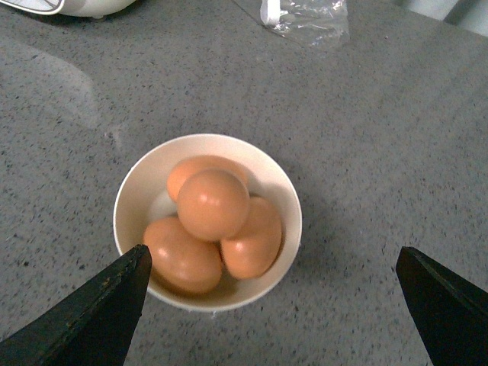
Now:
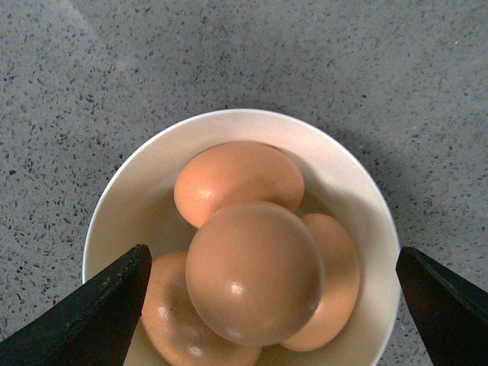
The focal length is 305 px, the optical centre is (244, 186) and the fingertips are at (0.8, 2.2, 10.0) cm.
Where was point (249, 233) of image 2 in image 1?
[209, 177]
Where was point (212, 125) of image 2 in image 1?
[190, 144]
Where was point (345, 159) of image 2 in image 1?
[271, 164]
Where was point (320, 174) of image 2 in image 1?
[258, 176]
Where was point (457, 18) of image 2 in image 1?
[346, 96]
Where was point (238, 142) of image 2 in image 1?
[207, 155]
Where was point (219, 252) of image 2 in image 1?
[194, 186]
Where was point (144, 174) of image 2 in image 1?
[146, 173]
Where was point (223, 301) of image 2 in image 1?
[197, 205]
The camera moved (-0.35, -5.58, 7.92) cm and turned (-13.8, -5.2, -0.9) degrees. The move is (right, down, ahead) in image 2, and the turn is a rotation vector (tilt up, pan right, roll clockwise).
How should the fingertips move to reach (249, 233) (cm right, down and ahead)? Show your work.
Match in image 1: (209, 177)
Lens distortion: small
Without the rotation = (209, 177) rotated by (13.8, 5.2, 0.9) degrees = (237, 101)
Disparity in y = 101 - 233 = -132 px
Pixels from centre = 101 - 186 = -85 px
Depth = (focal length × move down - pixels from centre × move ahead) / disparity = (305 × (-5.58) - (-85) × 7.92) / (-132) = (-1701.9 - (-673.2)) / (-132) = -1028.7 / (-132) = 7.8 cm
Right of the camera = (x - centre x) × depth / focal length = (249 - 244) × 7.8 / 305 = 0.1 cm
Down from the camera = (y - centre y) × depth / focal length = (233 - 186) × 7.8 / 305 = 1.2 cm
Offset = (right, down, depth) - fingertips = (0.1, 1.2, 7.8) - (0.8, 2.2, 10.0) = (-0.7, -1.0, -2.2) cm
Is that point where the fingertips would close? no
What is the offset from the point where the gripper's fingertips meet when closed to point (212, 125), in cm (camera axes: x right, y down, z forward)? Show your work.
Match in image 1: (190, 144)
Lens distortion: small
Without the rotation = (190, 144) rotated by (13.8, 5.2, 0.9) degrees = (217, 65)
Disparity in y = 65 - 125 = -60 px
Pixels from centre = 65 - 186 = -121 px
Depth = (focal length × move down - pixels from centre × move ahead) / disparity = (305 × (-5.58) - (-121) × 7.92) / (-60) = (-1701.9 - (-958.32)) / (-60) = -743.58 / (-60) = 12.4 cm
Right of the camera = (x - centre x) × depth / focal length = (212 - 244) × 12.4 / 305 = -1.3 cm
Down from the camera = (y - centre y) × depth / focal length = (125 - 186) × 12.4 / 305 = -2.5 cm
Offset = (right, down, depth) - fingertips = (-1.3, -2.5, 12.4) - (0.8, 2.2, 10.0) = (-2.1, -4.7, 2.4) cm
Is that point where the fingertips would close? no
